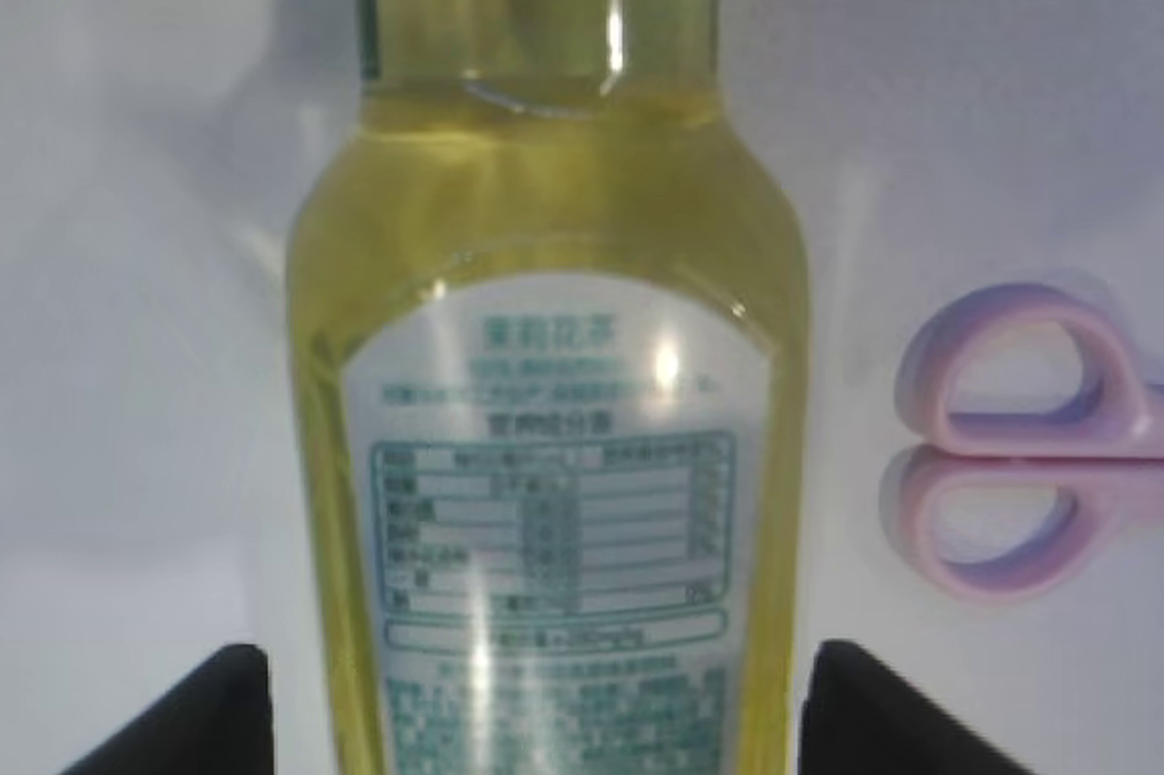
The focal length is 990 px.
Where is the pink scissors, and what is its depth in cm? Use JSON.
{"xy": [1094, 451], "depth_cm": 16.4}
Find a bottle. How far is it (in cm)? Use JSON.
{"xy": [548, 266], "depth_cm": 9.5}
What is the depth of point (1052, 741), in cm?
19.1
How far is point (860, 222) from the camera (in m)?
0.156
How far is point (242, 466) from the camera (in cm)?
16.6
